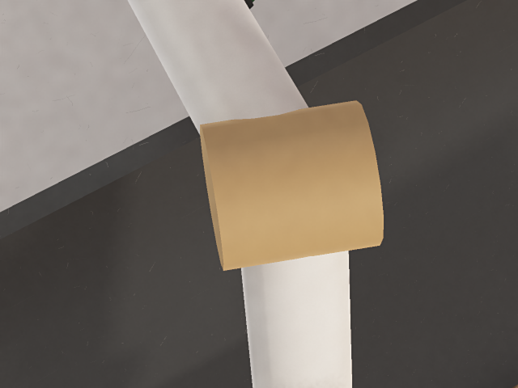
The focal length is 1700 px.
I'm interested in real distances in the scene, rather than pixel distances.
Prompt: Give me the direct distance from point [445, 158] to point [320, 187]. No need to be exact. Use a full sentence.
Response: A straight line from point [445, 158] to point [320, 187] would be 0.6 m long.

Prompt: Which one is less deep in the scene, point [320, 187] or point [445, 158]? Use a full sentence.
Response: Of point [320, 187] and point [445, 158], the camera is closer to point [320, 187].

Prompt: Depth of point [294, 211] from the viewer? No need to be exact. Use a full sentence.
Response: The z-distance from the camera to point [294, 211] is 1.0 m.

Prompt: Is it the case that point [498, 186] is closer to the camera than point [333, 201]?
Response: no

Prompt: What's nearer the camera in this picture, point [133, 107] or point [208, 363]? Use a full sentence.
Response: Looking at point [133, 107] and point [208, 363], the camera sits closer to point [208, 363].

Prompt: how far between point [133, 107] and point [333, 201]
No need to be exact. Use a full sentence.
Response: Measured point to point, point [133, 107] and point [333, 201] are 1.6 m apart.

